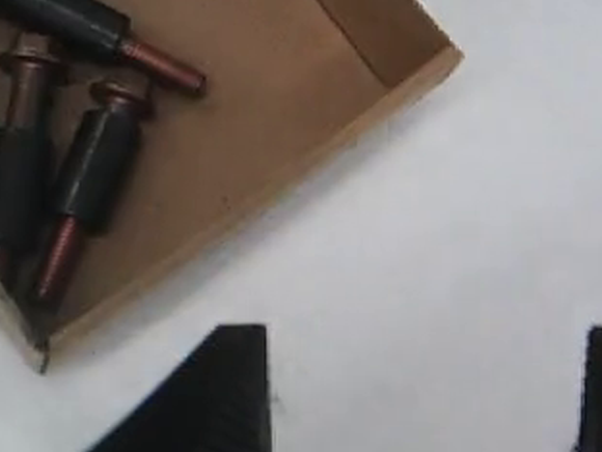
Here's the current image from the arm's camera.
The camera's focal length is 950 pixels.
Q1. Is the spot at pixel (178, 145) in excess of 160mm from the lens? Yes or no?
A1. Yes.

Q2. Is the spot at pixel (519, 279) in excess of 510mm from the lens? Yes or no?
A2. No.

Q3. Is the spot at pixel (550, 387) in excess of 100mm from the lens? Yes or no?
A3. Yes.

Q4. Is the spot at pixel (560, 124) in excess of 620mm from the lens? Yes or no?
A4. No.

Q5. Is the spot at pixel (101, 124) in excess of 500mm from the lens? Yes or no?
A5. No.

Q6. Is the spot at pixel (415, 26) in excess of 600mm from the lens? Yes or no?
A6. No.

